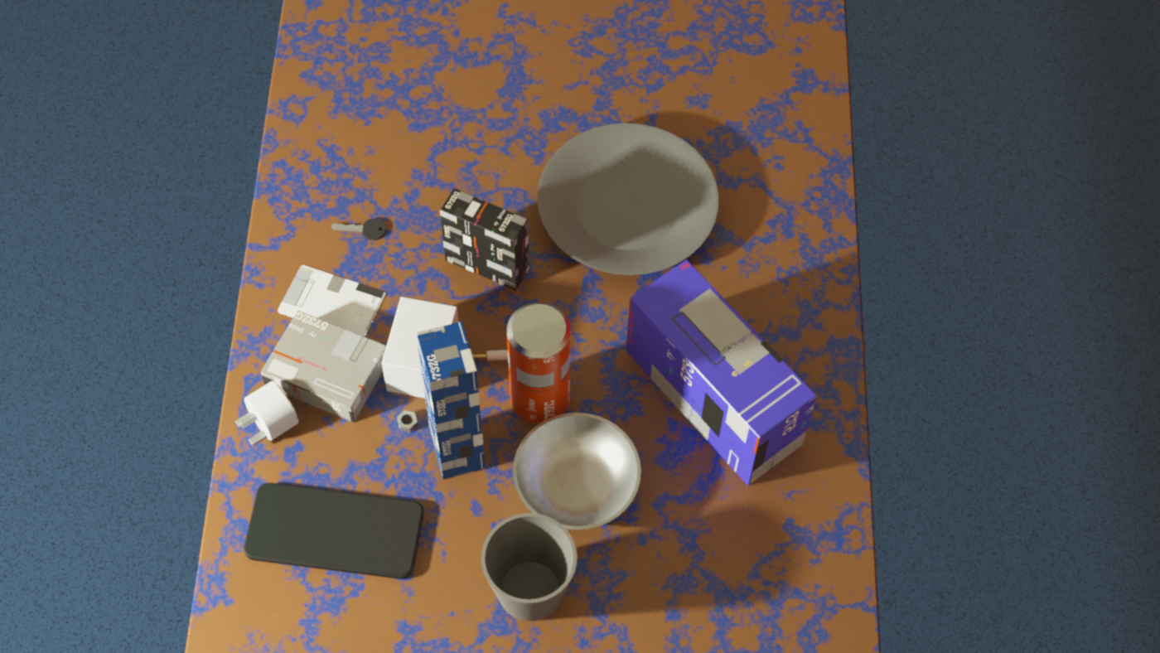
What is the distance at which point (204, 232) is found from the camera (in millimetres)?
2594

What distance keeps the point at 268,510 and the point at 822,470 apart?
0.482 metres

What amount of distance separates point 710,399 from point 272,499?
387mm

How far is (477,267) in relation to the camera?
158.6 centimetres

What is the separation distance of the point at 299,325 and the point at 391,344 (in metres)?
0.096

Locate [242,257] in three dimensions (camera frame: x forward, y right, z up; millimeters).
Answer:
(2573, -507, 104)

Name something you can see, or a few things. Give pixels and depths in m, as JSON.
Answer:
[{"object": "box", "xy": [325, 365], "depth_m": 1.518}]

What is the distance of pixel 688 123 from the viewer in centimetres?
168.6

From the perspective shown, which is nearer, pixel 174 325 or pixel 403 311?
pixel 403 311

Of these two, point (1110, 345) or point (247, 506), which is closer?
point (247, 506)

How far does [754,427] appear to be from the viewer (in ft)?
4.649

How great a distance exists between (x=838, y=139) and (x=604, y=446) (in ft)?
1.344

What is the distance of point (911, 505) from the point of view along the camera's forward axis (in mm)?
2389

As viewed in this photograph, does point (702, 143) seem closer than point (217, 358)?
Yes

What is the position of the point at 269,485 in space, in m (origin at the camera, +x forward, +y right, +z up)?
(1.483, -0.269, -0.137)

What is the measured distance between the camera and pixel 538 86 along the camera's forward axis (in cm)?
170.5

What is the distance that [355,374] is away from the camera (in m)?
1.514

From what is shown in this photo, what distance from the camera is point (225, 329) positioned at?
251.3 cm
